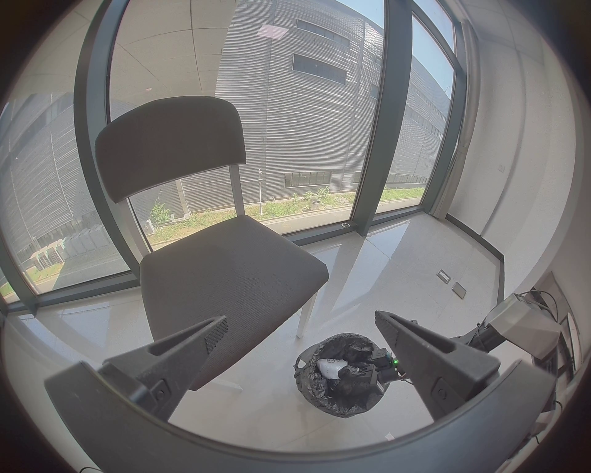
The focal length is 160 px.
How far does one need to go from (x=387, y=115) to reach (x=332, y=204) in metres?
0.722

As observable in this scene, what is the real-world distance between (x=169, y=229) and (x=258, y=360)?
743 mm

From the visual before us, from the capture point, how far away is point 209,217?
2.501 feet

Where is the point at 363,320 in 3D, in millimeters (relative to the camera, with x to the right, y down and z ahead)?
(334, 407, 693)

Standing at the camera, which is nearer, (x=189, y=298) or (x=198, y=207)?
(x=189, y=298)

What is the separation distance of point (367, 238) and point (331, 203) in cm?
43.3

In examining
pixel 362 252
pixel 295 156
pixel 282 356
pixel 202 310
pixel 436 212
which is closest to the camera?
pixel 202 310

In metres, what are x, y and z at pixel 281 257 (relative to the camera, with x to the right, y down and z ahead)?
(-0.033, 0.048, 0.369)

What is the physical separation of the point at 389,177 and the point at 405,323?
152.7cm

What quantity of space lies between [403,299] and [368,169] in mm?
895

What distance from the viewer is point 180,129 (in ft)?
0.930

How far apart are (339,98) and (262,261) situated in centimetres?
94.5

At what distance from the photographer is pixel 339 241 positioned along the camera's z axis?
1.172 metres

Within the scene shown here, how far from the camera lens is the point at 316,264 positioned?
364 mm

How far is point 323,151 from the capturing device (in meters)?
0.854

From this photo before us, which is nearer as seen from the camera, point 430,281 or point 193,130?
point 193,130

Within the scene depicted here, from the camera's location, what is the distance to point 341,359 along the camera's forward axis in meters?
0.406

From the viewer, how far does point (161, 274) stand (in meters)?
0.291

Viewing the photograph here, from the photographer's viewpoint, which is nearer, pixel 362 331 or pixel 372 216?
pixel 362 331

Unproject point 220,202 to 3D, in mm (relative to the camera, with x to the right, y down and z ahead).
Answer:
(-376, -176, 748)

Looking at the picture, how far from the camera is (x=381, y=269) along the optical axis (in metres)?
0.970

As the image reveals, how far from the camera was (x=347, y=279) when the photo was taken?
89.6cm

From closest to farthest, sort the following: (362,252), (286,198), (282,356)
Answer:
1. (282,356)
2. (286,198)
3. (362,252)
